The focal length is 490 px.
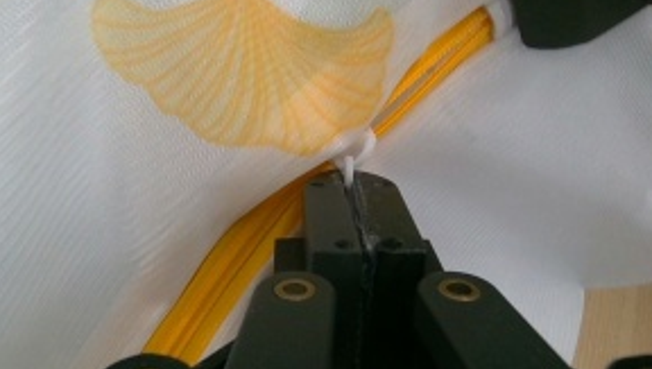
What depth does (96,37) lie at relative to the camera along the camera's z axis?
0.353 feet

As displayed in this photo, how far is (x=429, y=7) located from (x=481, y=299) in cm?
9.5

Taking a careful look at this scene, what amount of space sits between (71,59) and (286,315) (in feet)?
0.257

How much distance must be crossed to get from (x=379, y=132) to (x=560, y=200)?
69mm

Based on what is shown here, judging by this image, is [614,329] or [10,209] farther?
[614,329]

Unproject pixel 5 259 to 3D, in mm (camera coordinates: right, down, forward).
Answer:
(-61, 14, 88)

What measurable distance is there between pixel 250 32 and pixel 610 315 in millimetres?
179

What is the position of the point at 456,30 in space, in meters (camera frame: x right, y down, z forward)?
(0.037, -0.044, 0.145)

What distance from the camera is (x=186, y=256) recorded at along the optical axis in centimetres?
9.4

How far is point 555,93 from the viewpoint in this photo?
0.158m

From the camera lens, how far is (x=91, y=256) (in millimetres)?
95

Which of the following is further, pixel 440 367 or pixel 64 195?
pixel 64 195

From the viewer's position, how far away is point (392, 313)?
0.084m

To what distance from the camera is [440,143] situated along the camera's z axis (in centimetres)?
14.5

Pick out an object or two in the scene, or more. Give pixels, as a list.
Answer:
- mesh bag (41, 195)

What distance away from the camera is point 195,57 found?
10.1cm

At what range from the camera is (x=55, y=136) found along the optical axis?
0.099 metres

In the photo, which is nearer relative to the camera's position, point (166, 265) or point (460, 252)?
point (166, 265)
